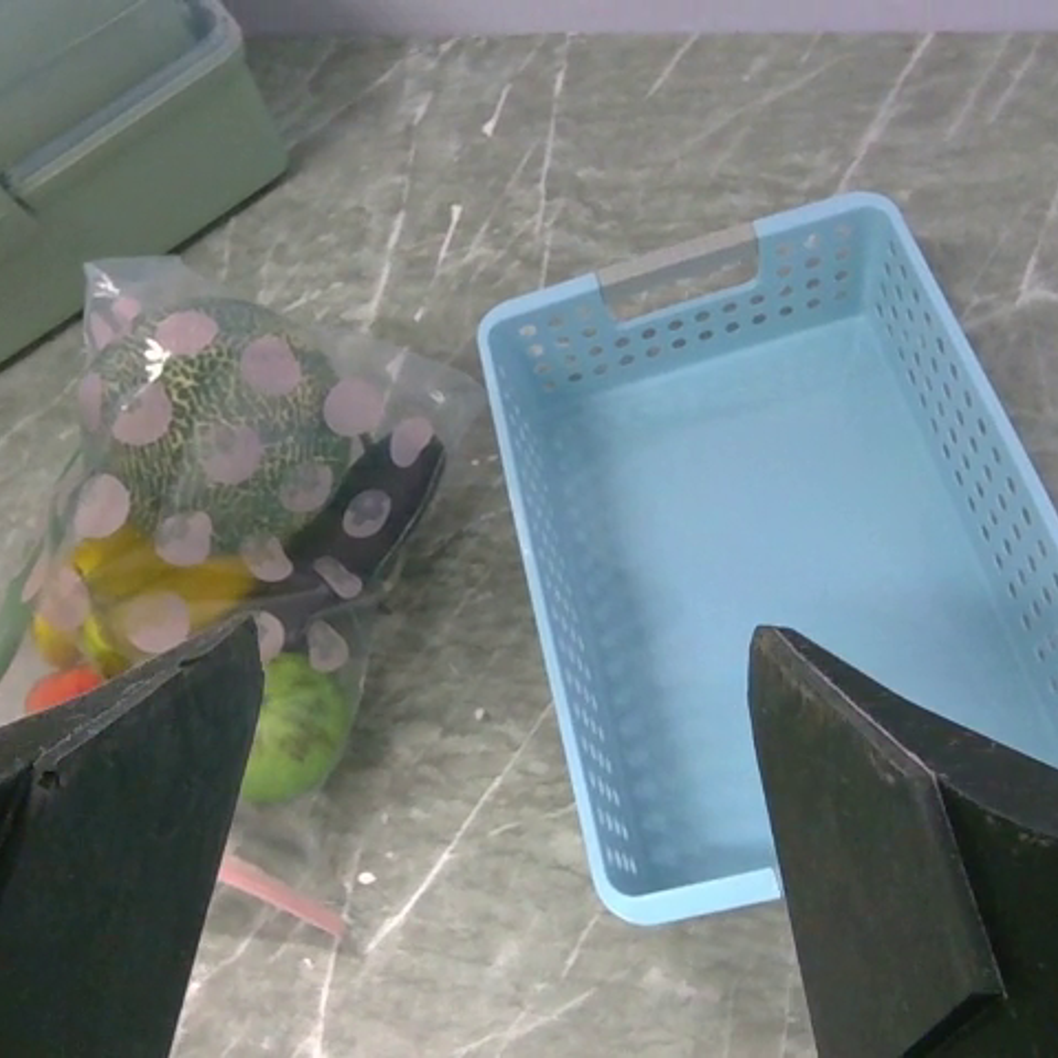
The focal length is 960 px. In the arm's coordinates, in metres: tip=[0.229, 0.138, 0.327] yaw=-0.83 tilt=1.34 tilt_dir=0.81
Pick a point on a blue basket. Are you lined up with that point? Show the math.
Blue basket: at (768, 468)
Spot straight below the gripper: (717, 874)
Gap right in the image ~ 0.041 m
Gap up in the image ~ 0.199 m
Image right, in the arm's axes = (cos(yaw), sin(yaw)) = (cos(-0.83), sin(-0.83)) = (0.675, -0.738)
Image up, in the arm's axes = (-sin(yaw), cos(yaw)) = (0.738, 0.675)
Move = gap right * image right + gap up * image up = 0.041 * (0.675, -0.738) + 0.199 * (0.738, 0.675) = (0.175, 0.104) m
Goal = tip + move = (0.229, 0.138) + (0.175, 0.104) = (0.404, 0.242) m
Length of the move = sqrt(0.175**2 + 0.104**2) = 0.204 m
Lined up (within 0.02 m)? 0.204 >= 0.02, so no
